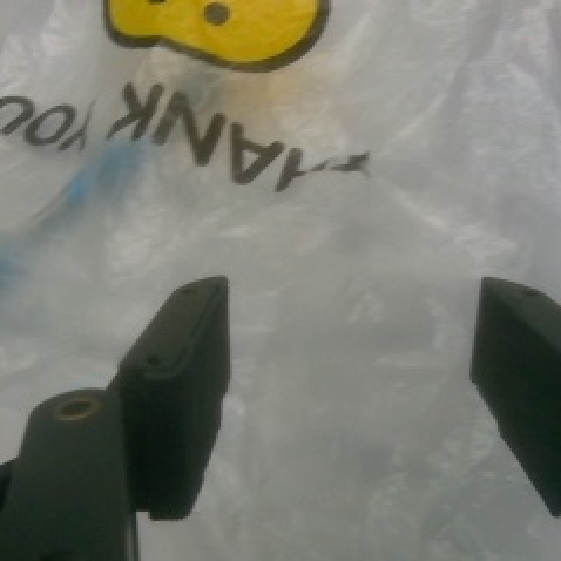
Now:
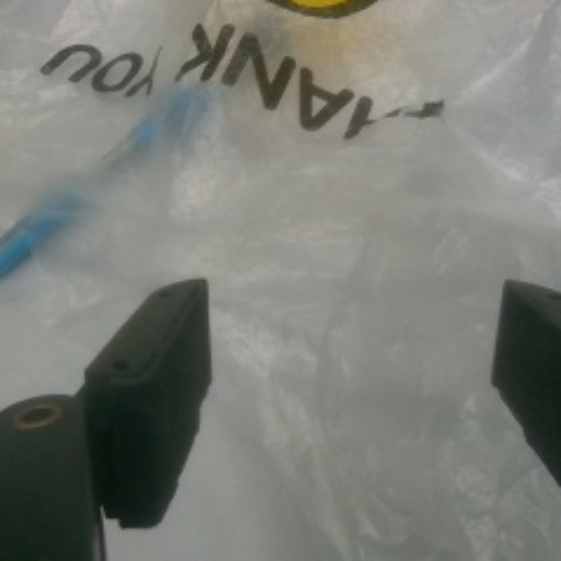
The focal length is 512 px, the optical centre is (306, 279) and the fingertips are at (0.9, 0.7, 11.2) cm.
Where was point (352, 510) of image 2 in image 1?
out of view
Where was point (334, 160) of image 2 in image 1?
[265, 215]
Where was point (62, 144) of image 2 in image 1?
out of view
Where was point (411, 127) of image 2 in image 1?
[337, 181]
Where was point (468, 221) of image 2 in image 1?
[384, 284]
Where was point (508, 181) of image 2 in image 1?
[431, 229]
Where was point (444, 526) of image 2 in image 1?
out of view
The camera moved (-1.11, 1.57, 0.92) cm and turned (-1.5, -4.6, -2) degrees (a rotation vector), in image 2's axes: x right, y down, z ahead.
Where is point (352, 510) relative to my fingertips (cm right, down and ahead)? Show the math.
Same point in image 1: out of view, so can't triangulate
Depth by eye ≈ 14.8 cm
Right of the camera = (x − centre x) × depth / focal length = (352 − 306) × 14.8 / 512 = 1.3 cm
Down from the camera = (y − centre y) × depth / focal length = (510 − 279) × 14.8 / 512 = 6.7 cm
Offset = (right, down, depth) − fingertips = (1.3, 6.7, 14.8) − (0.9, 0.7, 11.2) = (0.4, 6.0, 3.6) cm
Between the fingers? no
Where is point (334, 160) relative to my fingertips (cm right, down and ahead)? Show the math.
Same point in image 1: (265, 215)
Lens distortion: small
With the camera's turn undone = (265, 215) rotated by (1.5, 4.6, 2) degrees = (309, 201)
Disparity in y = 201 − 160 = 41 px
Pixels from centre = 201 − 279 = -78 px
Depth = (focal length × move down − pixels from centre × move ahead) / disparity = (512 × 1.57 − (-78) × 0.92) / 41 = (803.84 − (-71.76)) / 41 = 875.6 / 41 = 21.4 cm
Right of the camera = (x − centre x) × depth / focal length = (334 − 306) × 21.4 / 512 = 1.2 cm
Down from the camera = (y − centre y) × depth / focal length = (160 − 279) × 21.4 / 512 = -5.0 cm
Offset = (right, down, depth) − fingertips = (1.2, -5.0, 21.4) − (0.9, 0.7, 11.2) = (0.3, -5.7, 10.2) cm
Between the fingers? no
